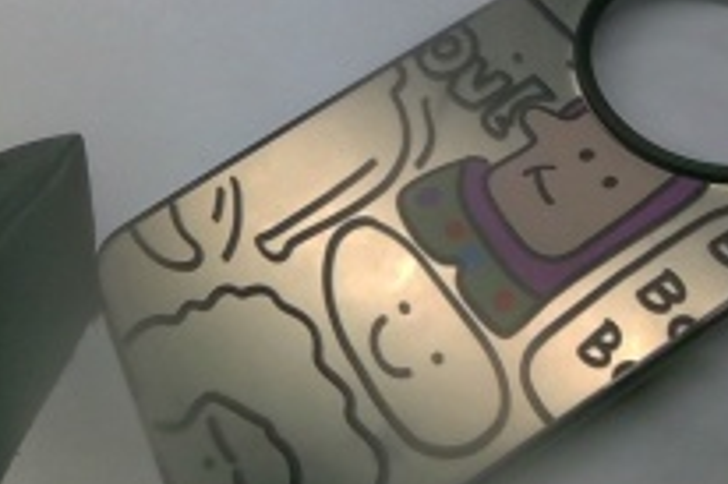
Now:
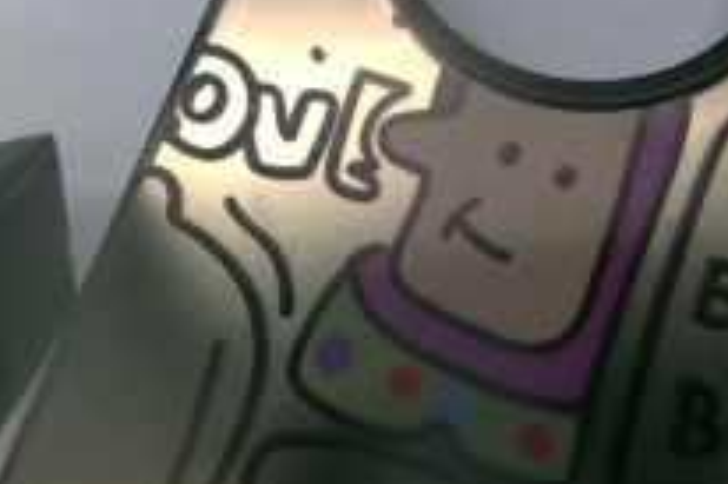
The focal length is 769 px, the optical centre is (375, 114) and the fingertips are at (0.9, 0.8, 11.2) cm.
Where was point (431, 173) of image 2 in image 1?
[537, 141]
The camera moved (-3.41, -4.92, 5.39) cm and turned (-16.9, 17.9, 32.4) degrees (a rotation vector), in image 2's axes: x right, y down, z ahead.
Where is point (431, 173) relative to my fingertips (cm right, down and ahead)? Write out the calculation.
Match in image 1: (537, 141)
Lens distortion: small
With the camera's turn undone = (537, 141) rotated by (16.9, -17.9, -32.4) degrees = (231, -106)
Shift in y = -106 - 173 = -279 px
Pixels from centre = -106 - 114 = -220 px
Depth = (focal length · move down - pixels from centre · move ahead) / shift = (769 · (-4.92) - (-220) · 5.39) / (-279) = (-3783.48 - (-1185.8)) / (-279) = -2597.68 / (-279) = 9.3 cm
Right of the camera = (x - centre x) · depth / focal length = (431 - 375) · 9.3 / 769 = 0.7 cm
Down from the camera = (y - centre y) · depth / focal length = (173 - 114) · 9.3 / 769 = 0.7 cm
From the fingertips = (right, down, depth) - fingertips = (0.7, 0.7, 9.3) - (0.9, 0.8, 11.2) = (-0.2, -0.1, -1.9) cm
Would closing now pinch that exact spot? yes
